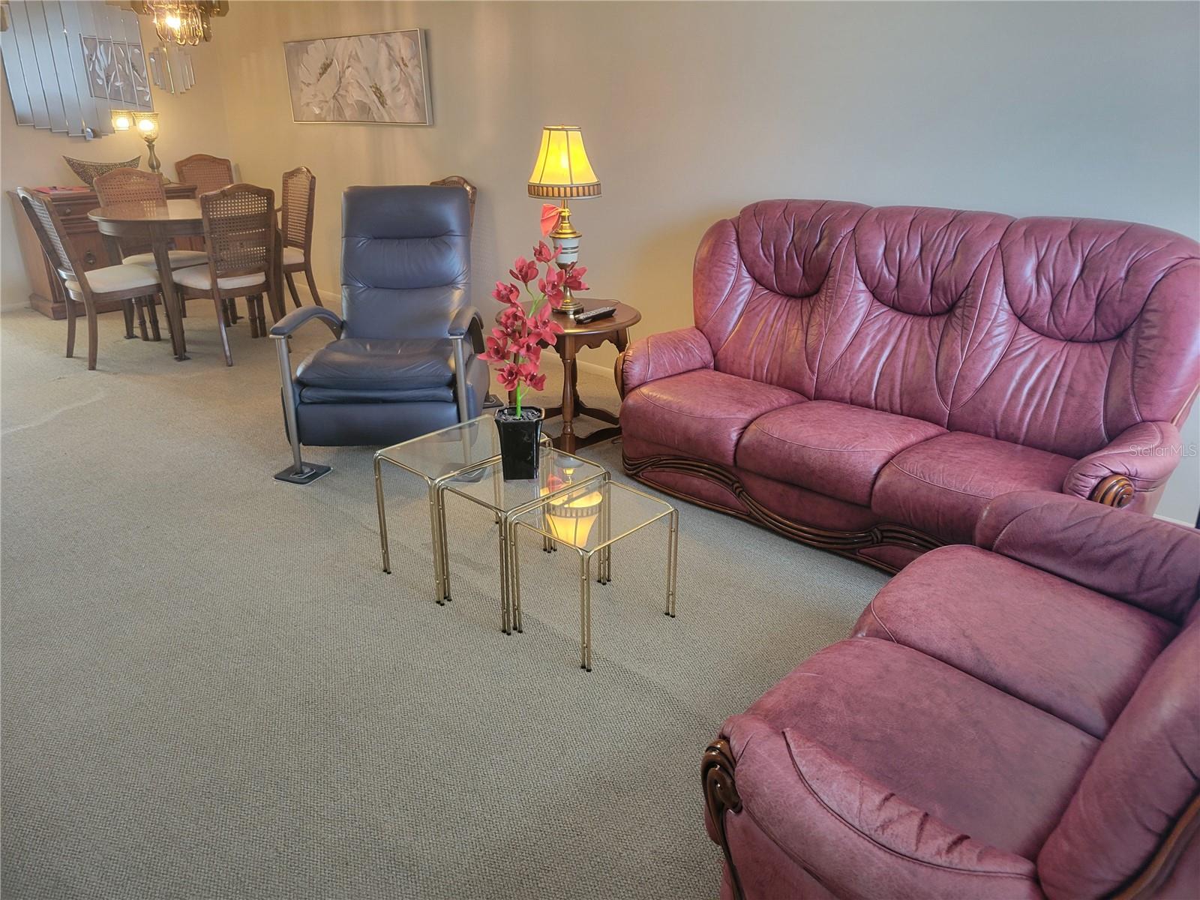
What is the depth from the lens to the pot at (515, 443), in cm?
259.6
